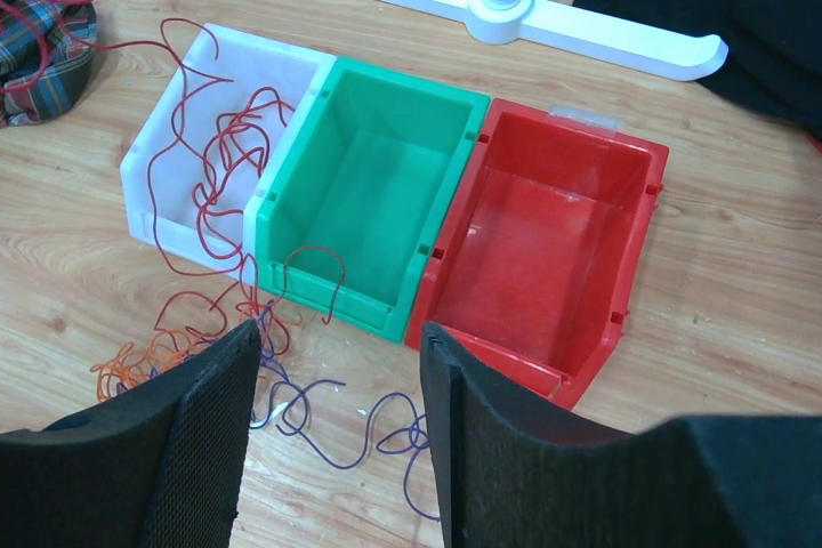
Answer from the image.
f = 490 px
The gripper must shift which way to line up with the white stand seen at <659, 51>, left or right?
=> My answer: right.
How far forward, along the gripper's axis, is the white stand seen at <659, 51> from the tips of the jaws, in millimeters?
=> 317 millimeters ahead.
